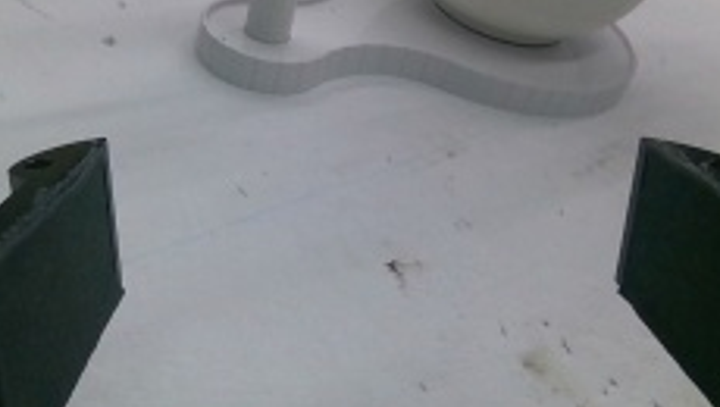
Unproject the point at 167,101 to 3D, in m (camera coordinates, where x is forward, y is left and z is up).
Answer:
(0.256, 0.074, 0.039)

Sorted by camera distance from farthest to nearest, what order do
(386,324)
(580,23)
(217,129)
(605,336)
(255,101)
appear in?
1. (580,23)
2. (255,101)
3. (217,129)
4. (605,336)
5. (386,324)

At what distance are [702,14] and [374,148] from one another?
36.5 cm

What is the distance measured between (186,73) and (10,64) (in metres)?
0.067

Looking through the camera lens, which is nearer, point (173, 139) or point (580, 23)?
point (173, 139)

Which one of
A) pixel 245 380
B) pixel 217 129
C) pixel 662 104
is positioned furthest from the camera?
pixel 662 104

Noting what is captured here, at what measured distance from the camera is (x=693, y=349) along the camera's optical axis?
91mm

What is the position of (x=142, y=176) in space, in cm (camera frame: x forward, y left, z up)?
(22.2, 7.3, 0.9)

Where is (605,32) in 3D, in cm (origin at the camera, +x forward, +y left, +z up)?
(39.5, -14.0, 9.8)

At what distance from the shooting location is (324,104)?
28.4 centimetres

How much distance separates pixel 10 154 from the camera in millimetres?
212

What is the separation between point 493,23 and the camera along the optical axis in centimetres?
33.3

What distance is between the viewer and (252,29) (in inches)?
11.13

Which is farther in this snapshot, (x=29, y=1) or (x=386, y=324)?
(x=29, y=1)

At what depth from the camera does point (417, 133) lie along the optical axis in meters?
0.287

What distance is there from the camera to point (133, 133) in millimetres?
237

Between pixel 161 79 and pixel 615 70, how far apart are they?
0.234 m

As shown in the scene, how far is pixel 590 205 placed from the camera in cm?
28.3

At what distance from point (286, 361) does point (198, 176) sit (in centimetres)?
7.7

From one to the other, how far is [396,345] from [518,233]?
0.260 feet

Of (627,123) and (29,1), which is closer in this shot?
(29,1)

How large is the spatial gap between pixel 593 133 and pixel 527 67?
4.4cm

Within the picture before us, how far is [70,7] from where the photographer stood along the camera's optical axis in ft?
0.942
